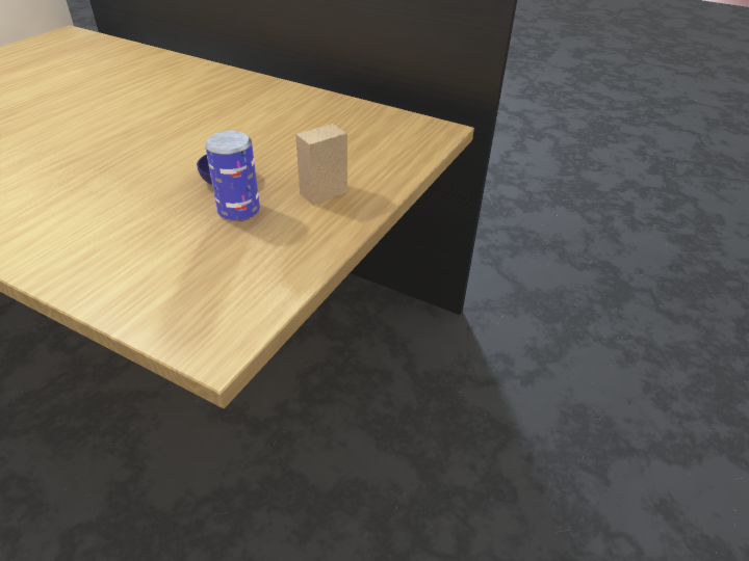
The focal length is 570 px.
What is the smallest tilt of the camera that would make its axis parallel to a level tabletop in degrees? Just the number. 41
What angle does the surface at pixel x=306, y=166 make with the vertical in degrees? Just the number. 0
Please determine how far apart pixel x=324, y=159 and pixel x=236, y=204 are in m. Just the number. 0.150
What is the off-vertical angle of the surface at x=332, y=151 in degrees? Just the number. 0
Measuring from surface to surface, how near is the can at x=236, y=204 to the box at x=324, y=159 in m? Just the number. 0.072
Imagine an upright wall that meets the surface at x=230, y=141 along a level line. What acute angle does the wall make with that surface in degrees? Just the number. 90
